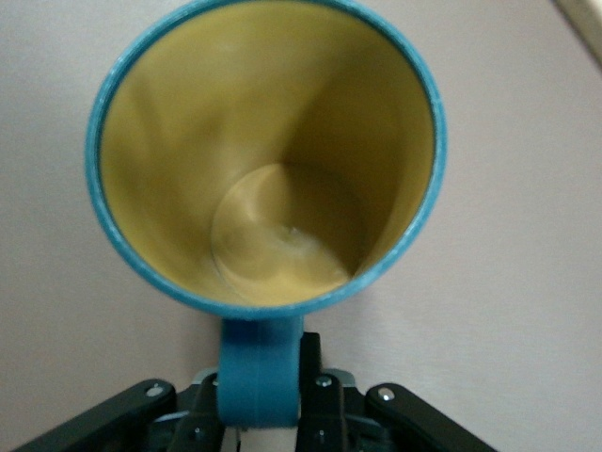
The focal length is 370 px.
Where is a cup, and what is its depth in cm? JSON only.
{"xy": [265, 152], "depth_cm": 15.9}
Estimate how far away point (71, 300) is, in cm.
16.8
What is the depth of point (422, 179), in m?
0.088
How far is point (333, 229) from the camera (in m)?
0.165
